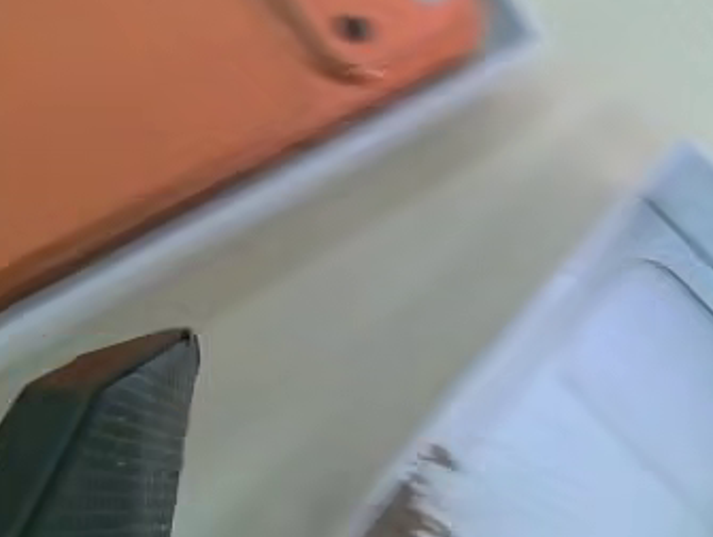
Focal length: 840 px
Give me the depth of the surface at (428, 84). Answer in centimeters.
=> Close to 19.3 centimeters.
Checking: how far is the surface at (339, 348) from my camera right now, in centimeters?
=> The depth is 17.4 centimeters.
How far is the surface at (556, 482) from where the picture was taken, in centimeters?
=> 17.5 centimeters, roughly.
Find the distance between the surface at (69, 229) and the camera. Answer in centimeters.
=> That's 14.6 centimeters.
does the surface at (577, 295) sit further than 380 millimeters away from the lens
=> no
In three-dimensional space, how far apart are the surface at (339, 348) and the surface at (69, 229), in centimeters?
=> Roughly 5.8 centimeters.
